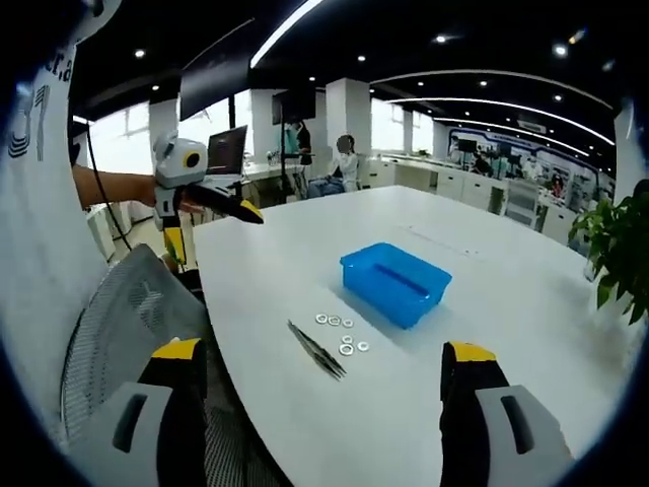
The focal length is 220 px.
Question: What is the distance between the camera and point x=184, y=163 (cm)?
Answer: I'd say 23.3cm.

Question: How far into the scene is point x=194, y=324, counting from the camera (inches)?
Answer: Looks like 11.3in.

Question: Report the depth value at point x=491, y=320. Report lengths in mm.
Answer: Point x=491, y=320 sits about 275mm away.

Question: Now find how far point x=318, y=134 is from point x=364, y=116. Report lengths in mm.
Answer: Somewhere around 1101mm.

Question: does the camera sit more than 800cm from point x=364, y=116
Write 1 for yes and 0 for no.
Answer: 0

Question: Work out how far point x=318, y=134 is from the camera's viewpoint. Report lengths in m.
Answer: Roughly 4.326m.

